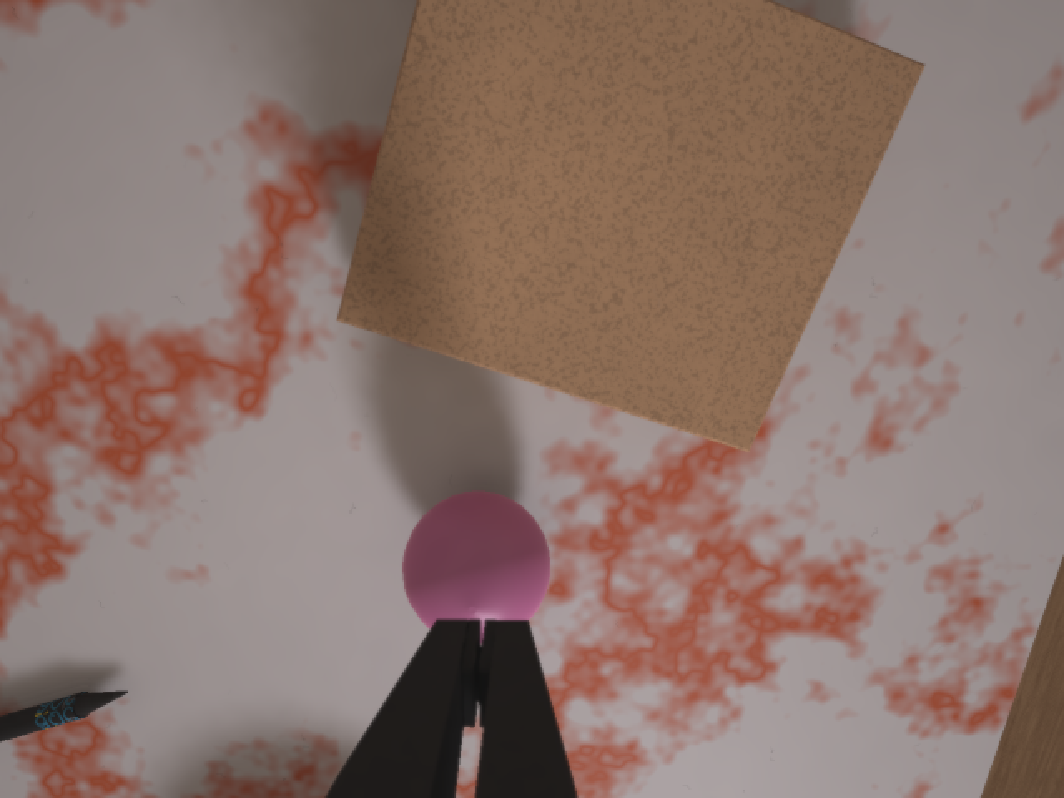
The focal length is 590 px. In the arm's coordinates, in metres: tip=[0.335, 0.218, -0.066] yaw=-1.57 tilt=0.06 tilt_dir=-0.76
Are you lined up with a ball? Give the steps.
Ball: at (476, 561)
Where the gripper would land: (487, 589)
Gap right in the picture ≈ -0.003 m
Gap up in the picture ≈ 0.006 m
Picture right, in the arm's axes = (cos(yaw), sin(yaw)) = (cos(-1.57), sin(-1.57)) = (0.001, -1.000)
Picture up, in the arm's axes = (-sin(yaw), cos(yaw)) = (1.000, 0.001)
Move = gap right × picture right + gap up × picture up = -0.003 × (0.001, -1.000) + 0.006 × (1.000, 0.001) = (0.006, 0.003) m
Target = tip + move = (0.335, 0.218) + (0.006, 0.003) = (0.341, 0.221) m
Distance to move = √(0.006² + 0.003²) = 0.007 m
Lined up (within 0.02 m)? 0.007 < 0.02, so yes
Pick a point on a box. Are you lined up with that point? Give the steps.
Box: at (622, 195)
Where the gripper would land: (487, 589)
Gap right in the picture ≈ 0.030 m
Gap up in the picture ≈ 0.090 m
Picture right, in the arm's axes = (cos(yaw), sin(yaw)) = (cos(-1.57), sin(-1.57)) = (0.001, -1.000)
Picture up, in the arm's axes = (-sin(yaw), cos(yaw)) = (1.000, 0.001)
Move = gap right × picture right + gap up × picture up = 0.030 × (0.001, -1.000) + 0.090 × (1.000, 0.001) = (0.090, -0.030) m
Target = tip + move = (0.335, 0.218) + (0.090, -0.030) = (0.425, 0.188) m
Distance to move = √(0.090² + (-0.030)²) = 0.095 m
Lined up (within 0.02 m)? 0.095 ≥ 0.02, so no
